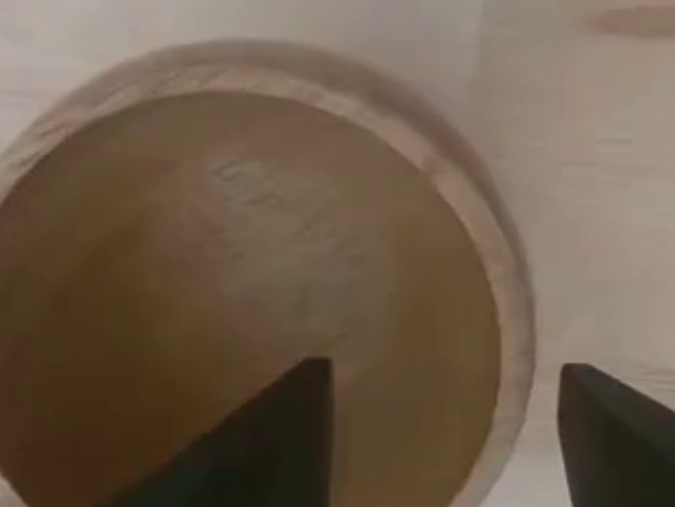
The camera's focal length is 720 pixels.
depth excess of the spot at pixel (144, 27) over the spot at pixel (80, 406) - 1.1 inches
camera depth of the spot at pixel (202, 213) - 5.7 inches
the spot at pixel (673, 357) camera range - 6.8 inches
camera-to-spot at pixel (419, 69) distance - 6.3 inches
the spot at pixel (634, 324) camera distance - 6.7 inches
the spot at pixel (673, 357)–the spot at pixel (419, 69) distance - 3.7 inches
